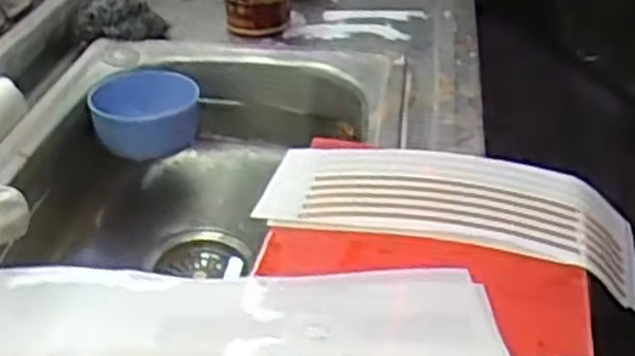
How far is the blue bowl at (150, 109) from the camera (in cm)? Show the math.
Opposite edges: (89, 114), (199, 114)
True size ≈ 11.3 cm
Size in the image = 199 − 89 = 110 px
Focal length ≈ 840 px
Distance = focal length × true size ÷ size in the image = 840 × 11.3 ÷ 110 = 86.3 cm
